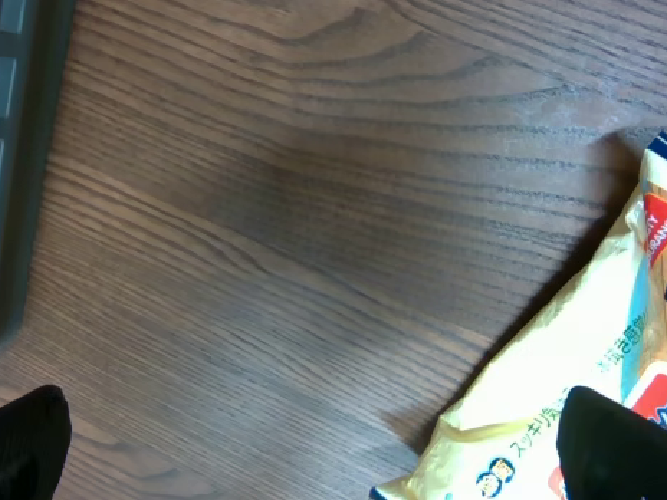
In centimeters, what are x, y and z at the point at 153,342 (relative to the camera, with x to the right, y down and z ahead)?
(-10.7, 5.5, 27.0)

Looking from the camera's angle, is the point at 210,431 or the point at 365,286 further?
the point at 210,431

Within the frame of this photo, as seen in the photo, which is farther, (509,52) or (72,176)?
(72,176)

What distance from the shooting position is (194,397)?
0.274 meters

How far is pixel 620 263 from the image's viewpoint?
0.197 metres

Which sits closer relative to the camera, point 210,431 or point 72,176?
point 72,176

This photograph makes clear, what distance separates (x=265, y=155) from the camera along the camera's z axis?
233 mm

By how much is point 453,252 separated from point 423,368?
6.4cm

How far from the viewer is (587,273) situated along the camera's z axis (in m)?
0.204

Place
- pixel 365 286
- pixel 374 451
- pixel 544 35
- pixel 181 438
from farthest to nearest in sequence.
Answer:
pixel 181 438 > pixel 374 451 > pixel 365 286 > pixel 544 35

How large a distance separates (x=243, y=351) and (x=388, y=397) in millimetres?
84

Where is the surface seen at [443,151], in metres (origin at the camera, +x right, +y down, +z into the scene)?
(0.050, -0.046, 0.219)

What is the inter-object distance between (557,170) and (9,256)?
28.3cm

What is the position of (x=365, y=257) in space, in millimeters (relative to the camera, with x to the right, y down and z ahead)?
(16, 4, 237)

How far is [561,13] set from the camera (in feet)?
0.654

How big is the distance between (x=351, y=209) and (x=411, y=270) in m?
0.043

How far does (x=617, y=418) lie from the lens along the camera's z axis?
8.0cm

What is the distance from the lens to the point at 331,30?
21.5cm

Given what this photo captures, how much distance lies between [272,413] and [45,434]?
0.654 feet

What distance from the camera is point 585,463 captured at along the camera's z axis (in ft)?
0.276

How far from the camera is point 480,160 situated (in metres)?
0.218

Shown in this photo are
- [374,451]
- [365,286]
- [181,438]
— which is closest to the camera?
[365,286]

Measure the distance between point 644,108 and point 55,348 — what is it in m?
0.339
